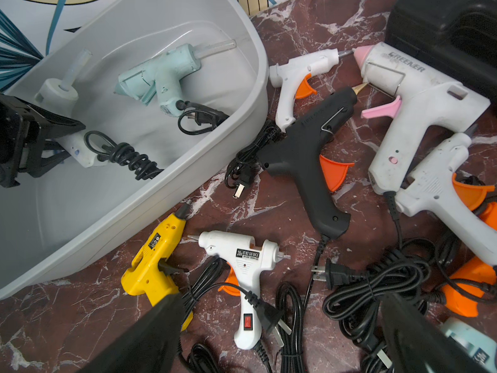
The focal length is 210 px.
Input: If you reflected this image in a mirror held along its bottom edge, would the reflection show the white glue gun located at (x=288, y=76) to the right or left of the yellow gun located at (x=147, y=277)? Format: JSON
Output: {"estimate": "right"}
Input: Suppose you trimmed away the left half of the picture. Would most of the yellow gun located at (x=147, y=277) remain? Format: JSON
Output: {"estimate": "no"}
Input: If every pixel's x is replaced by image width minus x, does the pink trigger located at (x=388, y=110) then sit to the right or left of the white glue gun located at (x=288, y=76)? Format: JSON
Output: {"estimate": "left"}
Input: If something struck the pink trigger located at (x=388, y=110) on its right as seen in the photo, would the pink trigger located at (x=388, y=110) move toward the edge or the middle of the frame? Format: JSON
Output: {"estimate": "the middle"}
